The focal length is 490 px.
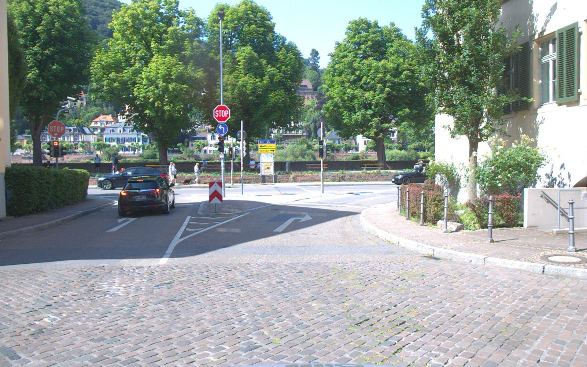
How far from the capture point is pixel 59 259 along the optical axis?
9.43 metres

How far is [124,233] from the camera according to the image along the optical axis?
13417mm

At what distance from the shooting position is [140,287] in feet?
22.6

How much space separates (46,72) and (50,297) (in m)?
40.0

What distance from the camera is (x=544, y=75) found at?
14.1 meters

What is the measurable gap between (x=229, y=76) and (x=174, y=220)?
29.4 meters

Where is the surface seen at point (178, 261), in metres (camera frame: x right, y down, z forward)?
(-2.19, 1.41, 9.03)

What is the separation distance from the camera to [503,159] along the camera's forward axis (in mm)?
12528

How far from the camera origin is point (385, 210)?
715 inches

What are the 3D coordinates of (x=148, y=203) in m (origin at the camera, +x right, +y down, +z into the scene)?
(-5.53, 0.82, 18.24)

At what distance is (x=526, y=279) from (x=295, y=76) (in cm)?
4109

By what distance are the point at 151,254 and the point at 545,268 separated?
7123 millimetres

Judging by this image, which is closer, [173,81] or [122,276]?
[122,276]

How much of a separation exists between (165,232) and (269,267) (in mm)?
5888

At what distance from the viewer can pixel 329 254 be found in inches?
378

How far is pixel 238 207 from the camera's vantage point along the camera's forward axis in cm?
2051

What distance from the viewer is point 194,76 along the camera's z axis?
42.4m

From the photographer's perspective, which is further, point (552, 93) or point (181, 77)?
point (181, 77)

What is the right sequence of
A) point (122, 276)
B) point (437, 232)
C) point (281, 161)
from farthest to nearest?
point (281, 161), point (437, 232), point (122, 276)

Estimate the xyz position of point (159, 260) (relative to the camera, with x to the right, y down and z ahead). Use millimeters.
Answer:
(-2568, 1405, 9147)

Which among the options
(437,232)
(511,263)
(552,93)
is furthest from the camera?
(552,93)

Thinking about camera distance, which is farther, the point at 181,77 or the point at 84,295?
the point at 181,77

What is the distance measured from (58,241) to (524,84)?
525 inches
